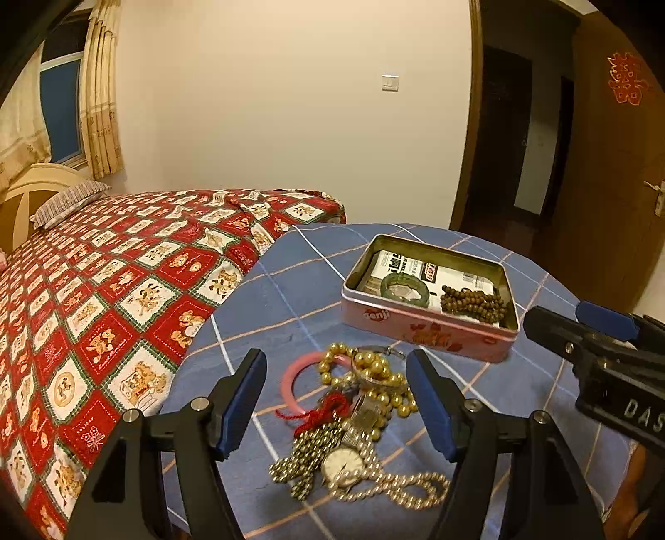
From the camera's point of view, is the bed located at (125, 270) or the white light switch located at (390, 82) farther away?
The white light switch is further away.
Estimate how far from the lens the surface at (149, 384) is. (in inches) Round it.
Estimated at 8in.
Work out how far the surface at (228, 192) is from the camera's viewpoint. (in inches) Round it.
I'd say 29in.
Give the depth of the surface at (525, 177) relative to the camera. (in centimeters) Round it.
The camera is 223cm from the surface at (525, 177).
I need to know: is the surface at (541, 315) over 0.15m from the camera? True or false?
false
